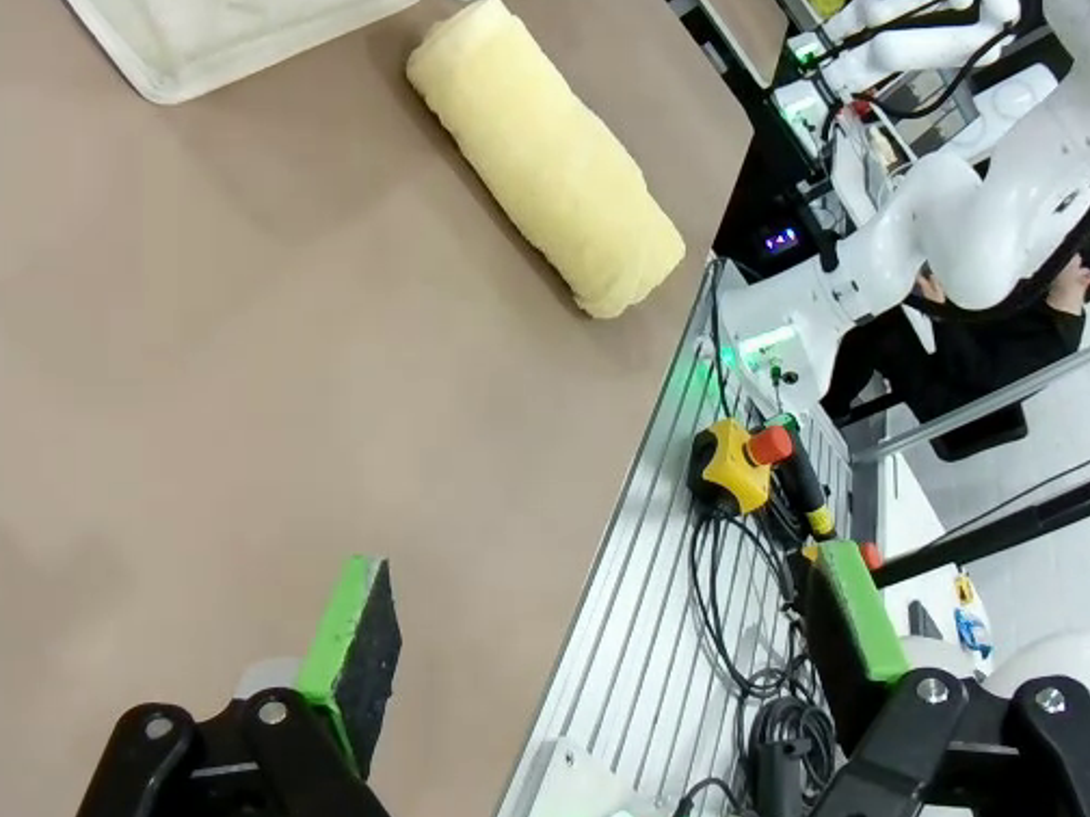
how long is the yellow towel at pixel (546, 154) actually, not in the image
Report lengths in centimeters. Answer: Around 21.1 cm.
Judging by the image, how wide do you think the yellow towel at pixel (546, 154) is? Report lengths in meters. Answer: Around 0.081 m.
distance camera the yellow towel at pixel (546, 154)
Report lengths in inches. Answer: Around 18.0 in.
